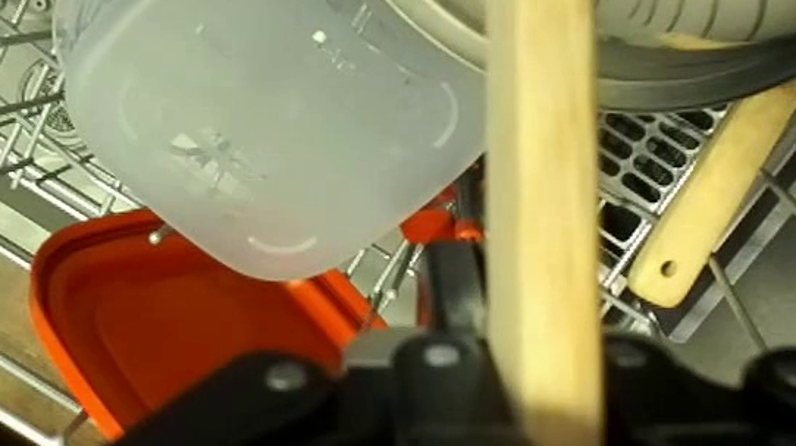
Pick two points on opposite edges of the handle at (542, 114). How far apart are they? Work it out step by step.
True span ≈ 1.3 cm
Edge pixels: (488, 115), (595, 114)
Span in pixels = √((595 − 488)² + (115 − 114)²) = 107 px
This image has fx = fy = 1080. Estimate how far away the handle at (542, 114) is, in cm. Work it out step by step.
Depth = focal length × true span / span in pixels = 1080 × 1.3 / 107 = 13.1 cm
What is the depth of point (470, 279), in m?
0.149
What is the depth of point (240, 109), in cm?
39.7
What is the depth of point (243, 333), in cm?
46.8
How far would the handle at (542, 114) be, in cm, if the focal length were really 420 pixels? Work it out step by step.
Depth = focal length × true span / span in pixels = 420 × 1.3 / 107 = 5.1 cm
